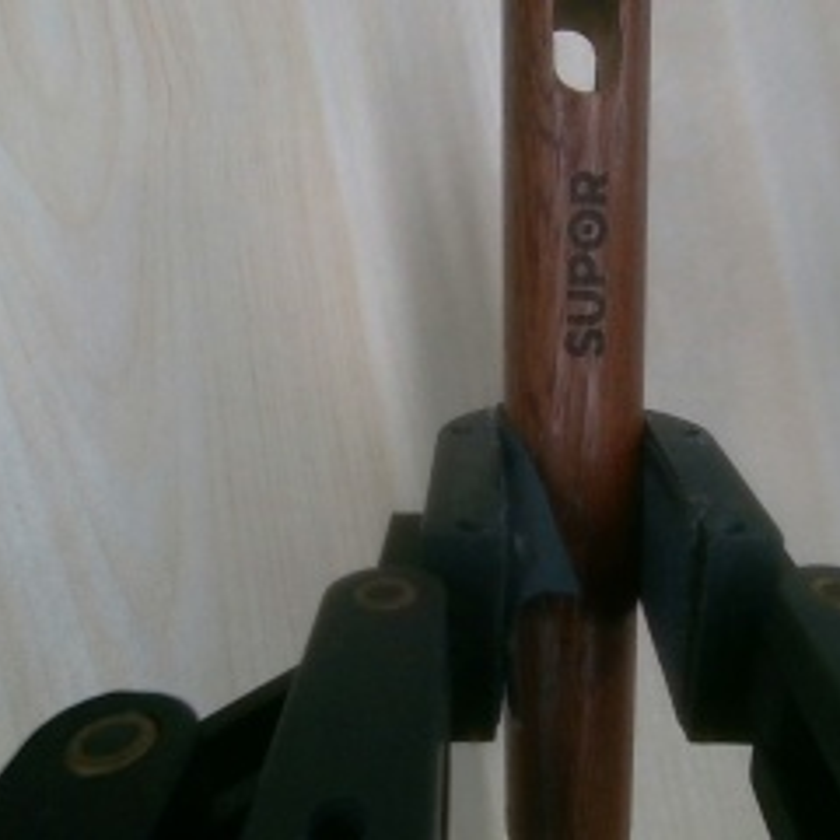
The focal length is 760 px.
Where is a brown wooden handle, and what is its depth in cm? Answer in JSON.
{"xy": [575, 131], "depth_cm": 8.2}
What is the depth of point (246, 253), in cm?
14.1
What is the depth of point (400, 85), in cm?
14.2
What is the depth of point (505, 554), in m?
0.076
